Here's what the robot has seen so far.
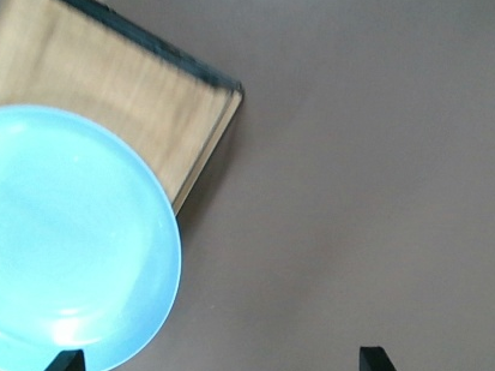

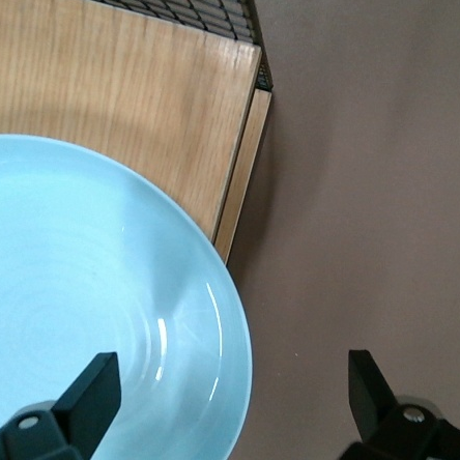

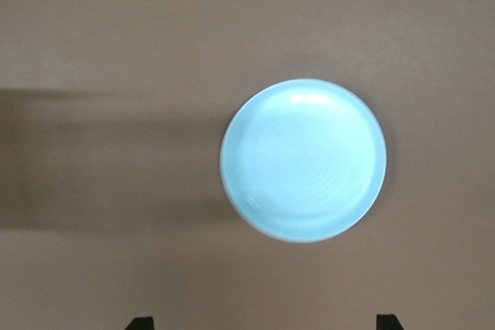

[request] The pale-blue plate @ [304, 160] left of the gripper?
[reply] no
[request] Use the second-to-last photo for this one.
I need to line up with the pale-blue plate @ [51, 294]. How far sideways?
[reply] About 83 millimeters to the left, I think.
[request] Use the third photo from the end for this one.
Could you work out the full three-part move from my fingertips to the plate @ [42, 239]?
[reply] 130 millimeters to the left, 7 millimeters up and 152 millimeters forward in the gripper frame.
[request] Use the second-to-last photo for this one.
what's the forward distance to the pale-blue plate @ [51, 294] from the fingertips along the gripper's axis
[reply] Something like 19 millimeters.
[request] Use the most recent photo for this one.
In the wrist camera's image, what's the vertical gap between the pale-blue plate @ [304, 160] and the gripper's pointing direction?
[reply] Looks like 57 millimeters up.
